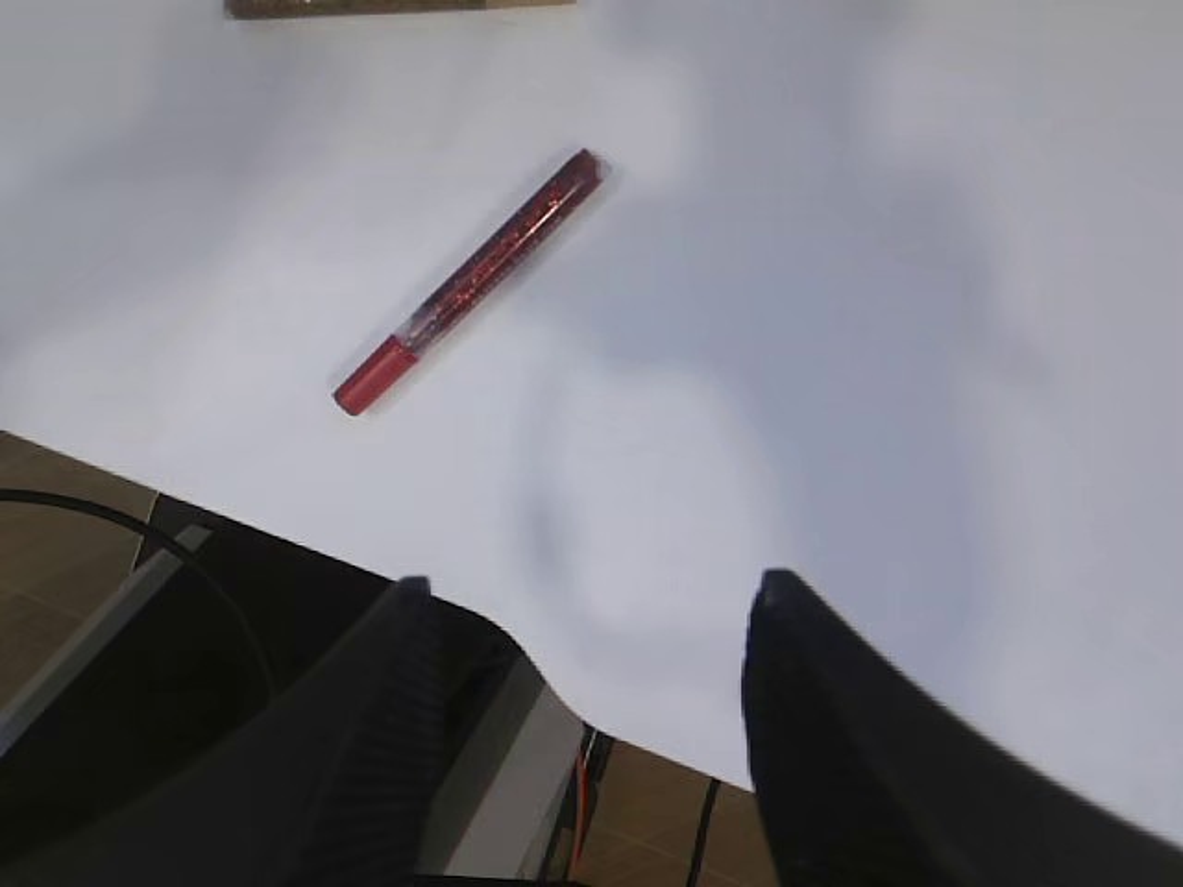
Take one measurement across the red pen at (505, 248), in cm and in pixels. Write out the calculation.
Actual span ≈ 12.9 cm
Opposite edges: (343, 408), (595, 161)
Span in pixels = √((595 − 343)² + (408 − 161)²) = 353 px
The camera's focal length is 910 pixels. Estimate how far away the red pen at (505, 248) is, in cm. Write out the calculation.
Depth = focal length × actual span / span in pixels = 910 × 12.9 / 353 = 33.3 cm
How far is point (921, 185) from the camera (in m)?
0.328
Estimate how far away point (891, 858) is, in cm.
7.0
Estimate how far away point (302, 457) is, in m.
0.348
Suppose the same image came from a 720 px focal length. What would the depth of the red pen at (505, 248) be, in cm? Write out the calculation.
Depth = focal length × actual span / span in pixels = 720 × 12.9 / 353 = 26.3 cm
